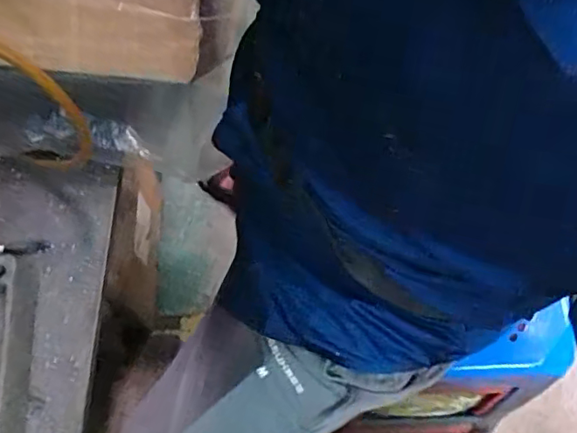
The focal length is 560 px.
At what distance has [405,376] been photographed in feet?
1.69

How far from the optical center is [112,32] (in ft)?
1.77

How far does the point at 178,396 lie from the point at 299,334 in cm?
13.9

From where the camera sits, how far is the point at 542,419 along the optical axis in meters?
1.20

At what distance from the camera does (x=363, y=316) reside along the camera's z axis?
1.637 ft

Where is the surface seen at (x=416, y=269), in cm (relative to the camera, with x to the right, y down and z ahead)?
(8.6, 3.7, 38.1)

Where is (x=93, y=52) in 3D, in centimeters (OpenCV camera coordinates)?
(-18.7, -15.5, 53.9)

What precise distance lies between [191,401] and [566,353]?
16.21 inches

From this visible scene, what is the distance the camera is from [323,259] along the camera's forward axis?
1.689ft

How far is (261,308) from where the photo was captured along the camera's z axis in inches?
20.74

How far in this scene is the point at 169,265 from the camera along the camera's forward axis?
1.32 meters

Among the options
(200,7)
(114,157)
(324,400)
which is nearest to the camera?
(324,400)

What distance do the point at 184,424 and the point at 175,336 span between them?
0.65 metres

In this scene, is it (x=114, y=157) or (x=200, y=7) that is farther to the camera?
(x=114, y=157)

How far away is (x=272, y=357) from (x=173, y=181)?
3.193ft

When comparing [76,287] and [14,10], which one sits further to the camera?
[76,287]

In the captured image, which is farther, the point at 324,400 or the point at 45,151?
the point at 45,151

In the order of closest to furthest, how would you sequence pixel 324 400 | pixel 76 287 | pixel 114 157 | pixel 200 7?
pixel 324 400
pixel 200 7
pixel 76 287
pixel 114 157

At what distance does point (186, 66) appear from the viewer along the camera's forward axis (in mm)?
555

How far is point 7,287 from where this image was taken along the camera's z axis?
1.816 feet

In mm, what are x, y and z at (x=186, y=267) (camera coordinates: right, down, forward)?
(-245, 124, 1328)

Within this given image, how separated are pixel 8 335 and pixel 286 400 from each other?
28.4 centimetres
